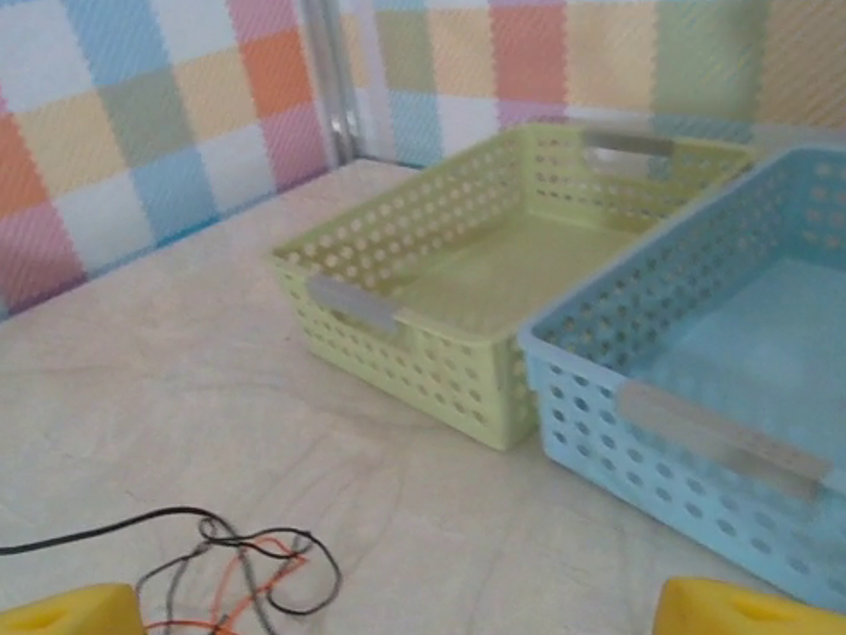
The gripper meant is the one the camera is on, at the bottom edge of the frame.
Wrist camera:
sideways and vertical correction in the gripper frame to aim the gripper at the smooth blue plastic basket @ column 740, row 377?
Right by 0.202 metres, down by 0.107 metres

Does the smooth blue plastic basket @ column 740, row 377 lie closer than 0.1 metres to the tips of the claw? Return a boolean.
False

